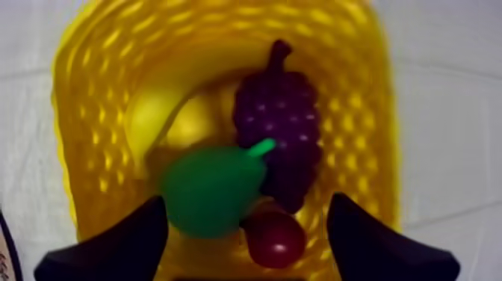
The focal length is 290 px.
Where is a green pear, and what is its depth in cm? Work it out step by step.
Location: (212, 190)
Endpoints: (214, 147), (226, 233)
Size in pixels = √((226 − 214)² + (233 − 147)²) = 87 px
True size ≈ 5.7 cm
Depth = focal length × true size / size in pixels = 290 × 5.7 / 87 = 19.0 cm
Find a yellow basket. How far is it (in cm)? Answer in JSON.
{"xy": [90, 112], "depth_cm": 14.3}
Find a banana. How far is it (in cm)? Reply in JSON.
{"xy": [160, 112], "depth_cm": 19.0}
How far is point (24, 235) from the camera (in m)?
0.204
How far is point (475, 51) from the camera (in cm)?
27.9
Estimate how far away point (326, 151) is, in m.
0.219
